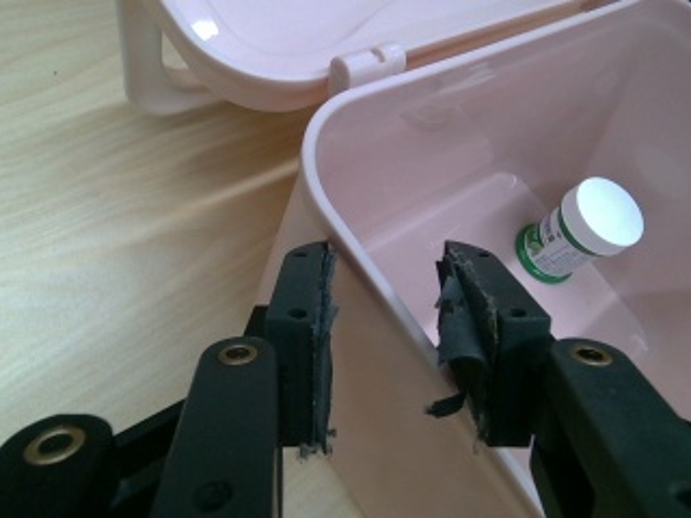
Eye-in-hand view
the box located at column 622, row 96 camera depth (millimetres): 237
the bottle located at column 590, row 227 width (millimetres): 32
viewer distance to the bottle located at column 590, row 227 (millimetres): 228
the box located at column 622, row 96 to the bottle located at column 590, row 227 straight line (millimetres): 72
